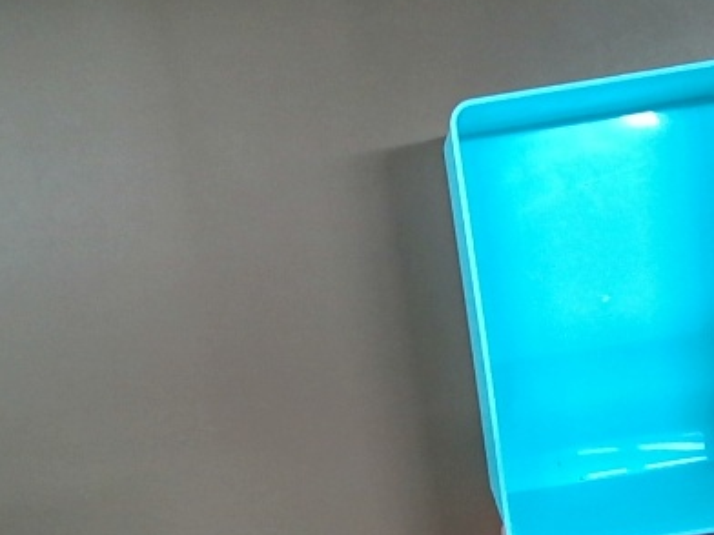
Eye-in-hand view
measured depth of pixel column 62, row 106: 556 millimetres
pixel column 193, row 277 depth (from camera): 564 millimetres
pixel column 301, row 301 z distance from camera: 566 millimetres
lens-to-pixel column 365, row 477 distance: 574 millimetres
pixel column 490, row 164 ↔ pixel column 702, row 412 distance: 268 millimetres
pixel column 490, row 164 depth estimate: 564 millimetres
